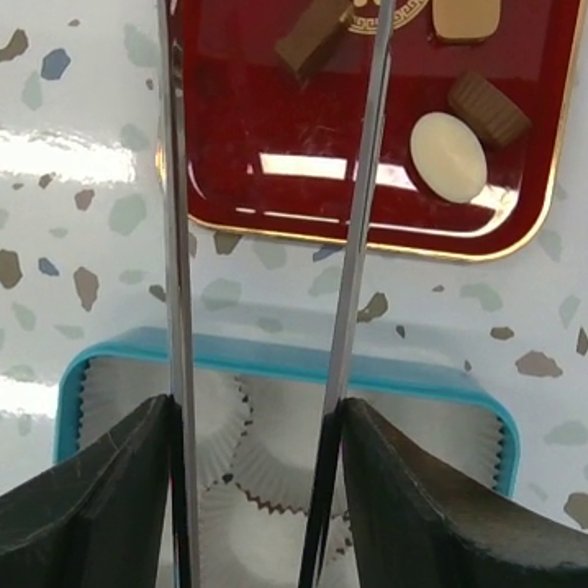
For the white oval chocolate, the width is 1 in.
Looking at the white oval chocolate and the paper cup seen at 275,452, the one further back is the paper cup.
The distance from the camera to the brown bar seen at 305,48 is 10 in.
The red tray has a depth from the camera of 11 in.
